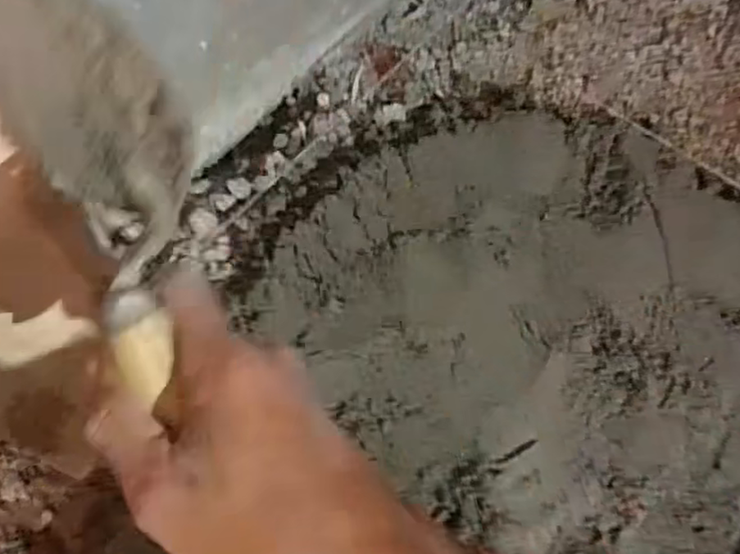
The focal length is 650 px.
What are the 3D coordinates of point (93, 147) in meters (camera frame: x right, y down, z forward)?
(-0.116, -0.054, 0.261)

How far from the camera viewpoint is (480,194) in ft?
2.636

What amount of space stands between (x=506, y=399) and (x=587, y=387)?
90 mm

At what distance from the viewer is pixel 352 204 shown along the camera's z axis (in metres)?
0.783

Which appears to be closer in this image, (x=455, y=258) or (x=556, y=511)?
(x=556, y=511)

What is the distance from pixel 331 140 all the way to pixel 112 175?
1.965 ft

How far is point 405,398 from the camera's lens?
27.07 inches

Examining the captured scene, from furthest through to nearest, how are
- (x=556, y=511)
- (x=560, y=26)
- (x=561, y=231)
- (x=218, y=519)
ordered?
(x=560, y=26)
(x=561, y=231)
(x=556, y=511)
(x=218, y=519)

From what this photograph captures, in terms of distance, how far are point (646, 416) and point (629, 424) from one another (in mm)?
22

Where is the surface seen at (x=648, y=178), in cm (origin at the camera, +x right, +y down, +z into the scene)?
(34.6, -12.4, 83.2)

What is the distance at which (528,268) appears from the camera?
2.488 feet

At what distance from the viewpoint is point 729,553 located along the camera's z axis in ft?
2.139

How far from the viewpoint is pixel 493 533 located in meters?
0.644

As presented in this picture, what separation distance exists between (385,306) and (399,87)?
0.360m

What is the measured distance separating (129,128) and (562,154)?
0.714m

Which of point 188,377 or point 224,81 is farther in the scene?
point 224,81

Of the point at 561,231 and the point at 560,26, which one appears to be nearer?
the point at 561,231

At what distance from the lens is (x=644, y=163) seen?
85.0cm

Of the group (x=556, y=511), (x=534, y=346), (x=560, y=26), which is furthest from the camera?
(x=560, y=26)

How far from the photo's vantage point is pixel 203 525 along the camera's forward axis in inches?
8.59

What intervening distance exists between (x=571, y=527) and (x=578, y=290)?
0.808 feet

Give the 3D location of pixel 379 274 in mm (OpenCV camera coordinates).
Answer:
(10, -4, 735)

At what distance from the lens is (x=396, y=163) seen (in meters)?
0.809
